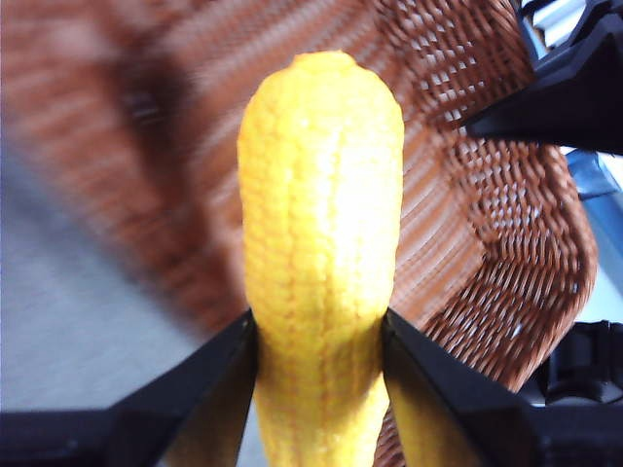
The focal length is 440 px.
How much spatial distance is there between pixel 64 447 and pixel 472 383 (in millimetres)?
93

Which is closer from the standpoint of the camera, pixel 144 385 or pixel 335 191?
pixel 144 385

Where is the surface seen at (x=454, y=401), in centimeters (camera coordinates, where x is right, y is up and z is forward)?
(3.3, -4.1, 10.7)

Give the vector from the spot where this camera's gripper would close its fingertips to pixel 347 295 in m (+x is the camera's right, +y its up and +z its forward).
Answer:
(0.010, 0.006, 0.017)

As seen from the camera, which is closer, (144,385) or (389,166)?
(144,385)

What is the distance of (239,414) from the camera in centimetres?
15.0

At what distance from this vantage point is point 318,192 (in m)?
0.138

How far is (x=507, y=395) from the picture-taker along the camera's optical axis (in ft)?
0.357

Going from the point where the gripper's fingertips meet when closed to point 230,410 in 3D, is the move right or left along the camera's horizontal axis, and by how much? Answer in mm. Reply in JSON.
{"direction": "left", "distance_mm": 27}

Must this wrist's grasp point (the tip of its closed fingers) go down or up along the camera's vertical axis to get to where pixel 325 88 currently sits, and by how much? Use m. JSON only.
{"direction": "up", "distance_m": 0.072}

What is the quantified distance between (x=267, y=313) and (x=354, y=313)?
31 millimetres

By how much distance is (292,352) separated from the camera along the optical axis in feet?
0.513

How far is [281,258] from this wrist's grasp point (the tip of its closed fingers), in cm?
2.7

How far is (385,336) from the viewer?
16.0cm

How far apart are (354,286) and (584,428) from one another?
0.261 ft

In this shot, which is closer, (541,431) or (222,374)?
(541,431)

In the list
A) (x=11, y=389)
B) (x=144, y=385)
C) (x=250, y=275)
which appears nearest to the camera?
(x=144, y=385)

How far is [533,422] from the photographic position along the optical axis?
0.079 metres

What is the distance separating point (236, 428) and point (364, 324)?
5.5 centimetres

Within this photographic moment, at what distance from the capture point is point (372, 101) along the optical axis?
140mm

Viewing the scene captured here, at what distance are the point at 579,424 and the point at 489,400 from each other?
2.6 centimetres

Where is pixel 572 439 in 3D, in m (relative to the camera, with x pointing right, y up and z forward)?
(0.043, -0.035, 0.076)

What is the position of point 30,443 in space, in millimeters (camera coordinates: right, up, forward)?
(-49, -36, 76)

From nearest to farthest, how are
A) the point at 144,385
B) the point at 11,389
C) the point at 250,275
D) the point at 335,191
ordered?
the point at 144,385 < the point at 335,191 < the point at 250,275 < the point at 11,389

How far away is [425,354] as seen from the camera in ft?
0.434

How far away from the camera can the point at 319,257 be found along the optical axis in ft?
0.473

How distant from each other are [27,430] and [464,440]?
0.086 m
